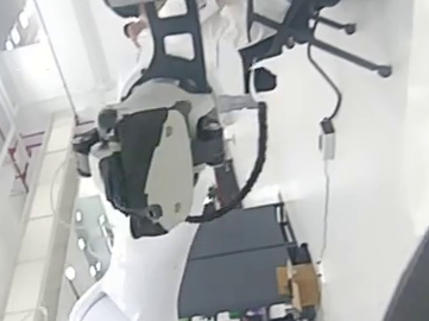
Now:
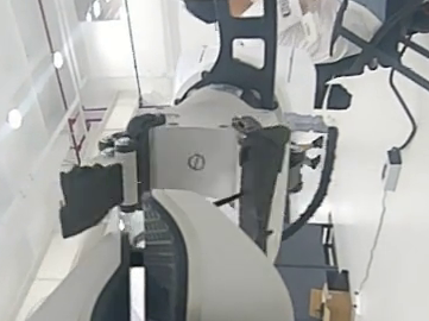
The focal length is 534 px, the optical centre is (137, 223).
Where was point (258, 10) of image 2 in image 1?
[181, 8]
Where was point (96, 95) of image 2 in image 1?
[31, 121]
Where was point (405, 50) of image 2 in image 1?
[316, 25]
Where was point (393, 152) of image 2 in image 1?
[325, 123]
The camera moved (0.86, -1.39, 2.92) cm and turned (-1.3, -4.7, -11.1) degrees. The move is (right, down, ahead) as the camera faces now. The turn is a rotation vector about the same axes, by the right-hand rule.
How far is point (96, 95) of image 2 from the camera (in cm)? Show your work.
In image 1: (31, 121)
Lens distortion: small
Without the rotation = (31, 121) rotated by (1.3, 4.7, 11.1) degrees = (98, 95)
Shift in x = 98 - 96 = 2 px, too small to triangulate
Depth by eye ≈ 686.2 cm
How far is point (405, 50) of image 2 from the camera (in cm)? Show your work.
In image 1: (316, 25)
Lens distortion: small
Without the rotation = (316, 25) rotated by (1.3, 4.7, 11.1) degrees = (406, 48)
Shift in y = 48 - 50 = -2 px, too small to triangulate
Depth by eye ≈ 261.3 cm
